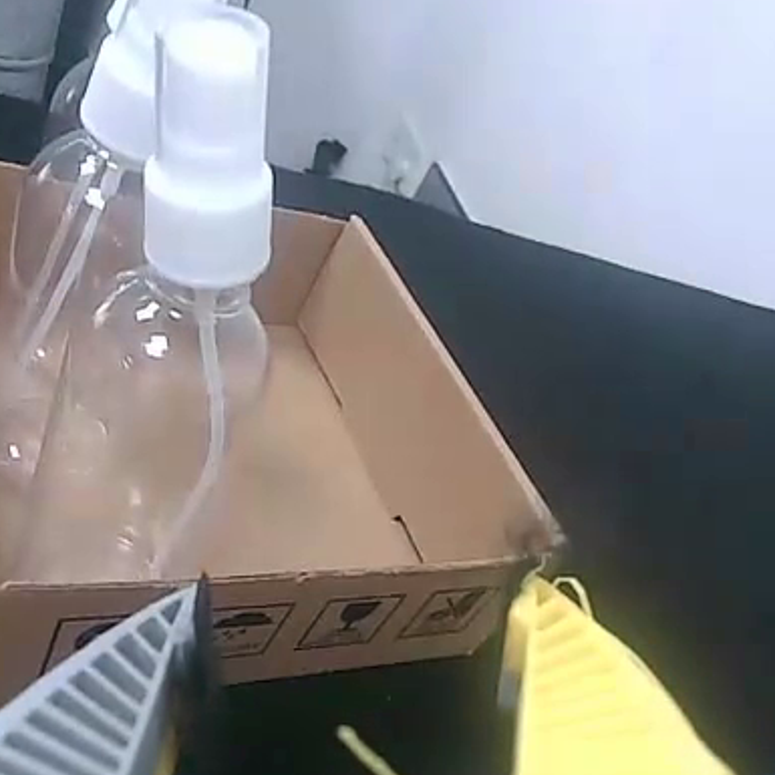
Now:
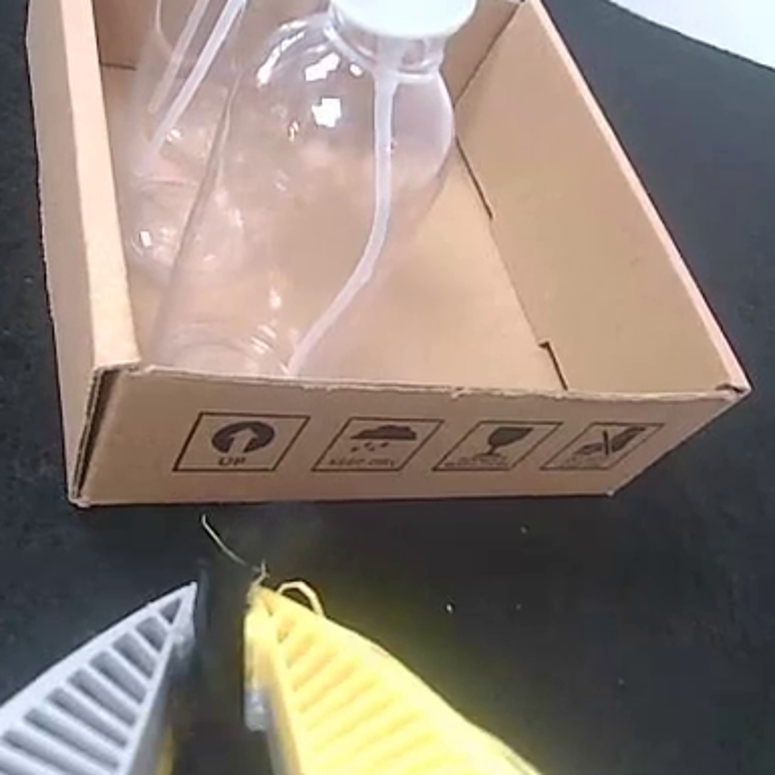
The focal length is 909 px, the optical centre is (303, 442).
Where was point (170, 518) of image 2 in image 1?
hidden
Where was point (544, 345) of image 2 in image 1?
[396, 518]
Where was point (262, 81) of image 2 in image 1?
[99, 322]
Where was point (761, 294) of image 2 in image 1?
[590, 454]
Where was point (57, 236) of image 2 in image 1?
out of view
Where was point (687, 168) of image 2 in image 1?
[513, 347]
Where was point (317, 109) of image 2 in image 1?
[147, 345]
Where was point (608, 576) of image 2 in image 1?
[474, 735]
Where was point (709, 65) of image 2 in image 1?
[525, 257]
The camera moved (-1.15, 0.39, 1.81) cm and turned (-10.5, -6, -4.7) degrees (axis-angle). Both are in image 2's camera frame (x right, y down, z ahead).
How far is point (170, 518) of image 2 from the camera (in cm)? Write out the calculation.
Same point in image 1: hidden, so can't triangulate
Estimated depth: about 21.0 cm
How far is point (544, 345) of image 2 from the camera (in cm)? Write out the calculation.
Same point in image 1: (396, 518)
Lens distortion: small
Without the rotation = (396, 518) rotated by (10.5, 6, 4.7) degrees = (494, 362)
Parallax in x = 494 - 544 = -50 px
Pixels from centre = 494 - 303 = 191 px
Depth = (focal length * move right - pixels from centre * move ahead) / parallax = (909 * (-1.15) - 191 * 1.81) / (-50) = (-1045.35 - 345.71) / (-50) = -1391.06 / (-50) = 27.8 cm
